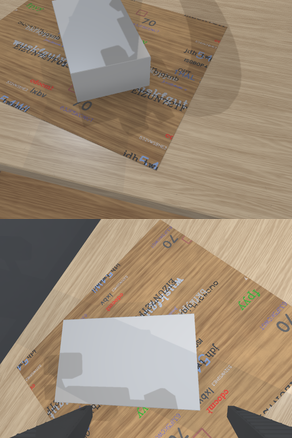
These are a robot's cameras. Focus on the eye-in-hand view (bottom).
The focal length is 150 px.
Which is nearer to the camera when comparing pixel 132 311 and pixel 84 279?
pixel 132 311

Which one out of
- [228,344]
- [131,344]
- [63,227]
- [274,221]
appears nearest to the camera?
[131,344]

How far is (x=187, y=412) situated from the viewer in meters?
0.26

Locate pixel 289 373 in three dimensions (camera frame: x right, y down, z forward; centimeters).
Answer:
(23.0, 7.1, 24.3)

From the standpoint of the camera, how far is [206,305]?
288 millimetres

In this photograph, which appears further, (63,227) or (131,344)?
(63,227)

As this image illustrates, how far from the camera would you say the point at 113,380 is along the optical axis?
0.22 m

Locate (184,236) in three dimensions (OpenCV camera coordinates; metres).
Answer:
(0.081, -0.195, 0.324)

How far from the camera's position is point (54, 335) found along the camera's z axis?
33.5cm

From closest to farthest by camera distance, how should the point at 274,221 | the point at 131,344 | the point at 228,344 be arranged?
the point at 131,344, the point at 228,344, the point at 274,221

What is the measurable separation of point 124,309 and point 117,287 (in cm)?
5.3

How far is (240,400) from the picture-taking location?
248mm

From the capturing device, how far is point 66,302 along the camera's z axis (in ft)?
1.14

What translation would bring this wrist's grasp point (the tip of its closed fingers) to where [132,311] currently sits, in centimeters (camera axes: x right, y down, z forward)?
(-3.8, -9.9, 19.4)

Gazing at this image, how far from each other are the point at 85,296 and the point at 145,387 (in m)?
0.24

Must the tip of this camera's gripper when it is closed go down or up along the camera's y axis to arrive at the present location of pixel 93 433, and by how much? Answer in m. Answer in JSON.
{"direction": "down", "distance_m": 0.128}

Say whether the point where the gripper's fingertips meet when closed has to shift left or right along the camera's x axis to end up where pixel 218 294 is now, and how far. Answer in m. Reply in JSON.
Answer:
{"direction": "right", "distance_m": 0.126}

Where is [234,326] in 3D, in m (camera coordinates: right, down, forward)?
(0.157, -0.003, 0.271)

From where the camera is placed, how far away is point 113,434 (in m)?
0.27

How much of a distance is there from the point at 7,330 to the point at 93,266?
0.48 metres

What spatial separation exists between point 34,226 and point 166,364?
0.59m

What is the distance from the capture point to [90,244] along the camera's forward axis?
1.201ft

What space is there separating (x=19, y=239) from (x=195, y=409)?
64.5 centimetres

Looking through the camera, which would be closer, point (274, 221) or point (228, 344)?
point (228, 344)

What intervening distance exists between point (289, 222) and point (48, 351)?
1.784 feet

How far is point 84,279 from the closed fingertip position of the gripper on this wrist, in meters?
0.33

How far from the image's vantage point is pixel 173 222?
1.102 ft
